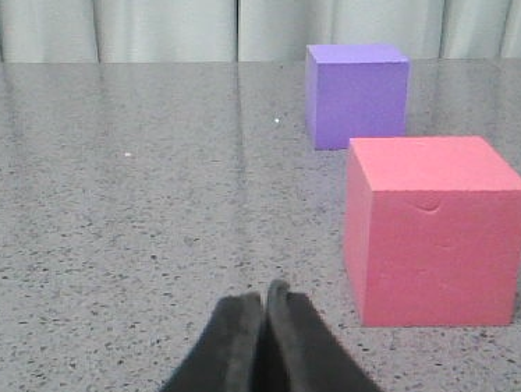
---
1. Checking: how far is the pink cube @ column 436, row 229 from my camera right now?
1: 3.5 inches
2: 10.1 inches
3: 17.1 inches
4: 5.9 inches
2: 10.1 inches
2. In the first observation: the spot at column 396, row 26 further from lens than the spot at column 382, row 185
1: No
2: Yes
2: Yes
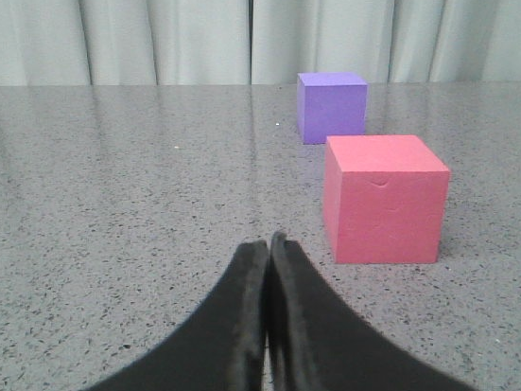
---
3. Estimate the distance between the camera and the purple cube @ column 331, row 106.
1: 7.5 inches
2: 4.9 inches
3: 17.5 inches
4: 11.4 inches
3: 17.5 inches
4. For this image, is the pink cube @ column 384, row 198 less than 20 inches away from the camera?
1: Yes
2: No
1: Yes
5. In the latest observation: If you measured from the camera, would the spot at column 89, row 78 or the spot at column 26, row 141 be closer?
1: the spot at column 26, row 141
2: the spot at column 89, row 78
1: the spot at column 26, row 141
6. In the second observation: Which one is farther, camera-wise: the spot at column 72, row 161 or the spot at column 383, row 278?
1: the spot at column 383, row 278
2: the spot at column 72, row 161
2: the spot at column 72, row 161
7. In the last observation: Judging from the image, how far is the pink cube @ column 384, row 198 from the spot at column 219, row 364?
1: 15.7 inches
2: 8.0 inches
2: 8.0 inches
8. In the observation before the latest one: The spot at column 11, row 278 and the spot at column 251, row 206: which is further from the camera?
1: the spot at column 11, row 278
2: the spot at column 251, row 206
2: the spot at column 251, row 206
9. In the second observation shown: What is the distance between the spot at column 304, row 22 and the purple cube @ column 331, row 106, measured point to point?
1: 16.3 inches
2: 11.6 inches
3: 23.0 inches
2: 11.6 inches
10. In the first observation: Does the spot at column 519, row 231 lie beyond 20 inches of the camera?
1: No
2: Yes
1: No
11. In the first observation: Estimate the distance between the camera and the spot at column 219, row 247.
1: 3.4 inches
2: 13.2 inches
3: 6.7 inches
2: 13.2 inches
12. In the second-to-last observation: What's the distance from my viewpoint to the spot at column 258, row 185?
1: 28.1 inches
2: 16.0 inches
2: 16.0 inches
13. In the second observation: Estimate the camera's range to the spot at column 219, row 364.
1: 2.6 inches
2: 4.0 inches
1: 2.6 inches
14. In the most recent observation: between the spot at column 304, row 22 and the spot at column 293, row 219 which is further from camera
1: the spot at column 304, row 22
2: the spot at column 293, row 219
1: the spot at column 304, row 22
